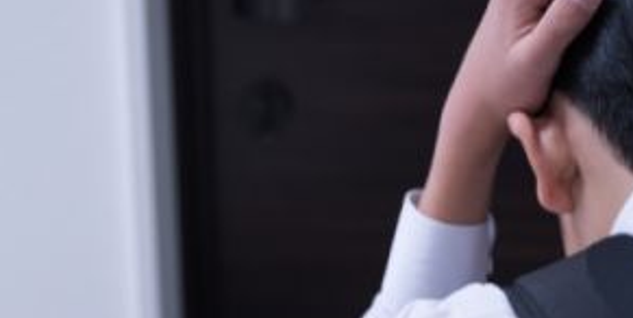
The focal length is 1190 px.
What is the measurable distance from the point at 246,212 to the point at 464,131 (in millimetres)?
888

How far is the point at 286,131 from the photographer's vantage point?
63.6 inches

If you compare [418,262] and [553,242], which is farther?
[553,242]

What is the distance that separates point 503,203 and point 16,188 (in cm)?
64

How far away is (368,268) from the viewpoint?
65.2 inches

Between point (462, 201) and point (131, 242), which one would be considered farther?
point (131, 242)

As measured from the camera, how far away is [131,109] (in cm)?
154

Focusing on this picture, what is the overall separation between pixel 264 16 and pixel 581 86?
2.96 ft

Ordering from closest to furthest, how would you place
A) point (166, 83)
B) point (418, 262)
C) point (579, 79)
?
point (579, 79)
point (418, 262)
point (166, 83)

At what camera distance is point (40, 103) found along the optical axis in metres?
1.57

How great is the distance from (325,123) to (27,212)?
16.2 inches

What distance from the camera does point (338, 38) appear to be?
156 cm

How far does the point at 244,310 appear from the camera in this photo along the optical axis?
171 centimetres

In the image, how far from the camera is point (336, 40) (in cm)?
156

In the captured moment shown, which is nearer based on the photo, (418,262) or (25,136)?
(418,262)

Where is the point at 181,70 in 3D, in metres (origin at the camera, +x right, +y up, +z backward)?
(-0.18, 0.12, -1.59)

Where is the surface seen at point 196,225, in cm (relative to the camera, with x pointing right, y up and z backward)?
(-16, -9, -167)

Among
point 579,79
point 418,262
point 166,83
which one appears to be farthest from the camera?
point 166,83

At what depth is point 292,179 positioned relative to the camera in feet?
5.37

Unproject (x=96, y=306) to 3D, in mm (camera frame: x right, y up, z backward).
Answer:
(-296, -200, -1649)

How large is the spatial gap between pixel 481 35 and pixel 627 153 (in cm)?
14

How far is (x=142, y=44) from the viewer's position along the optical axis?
1.50 m

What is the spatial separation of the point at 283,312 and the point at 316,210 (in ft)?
0.54
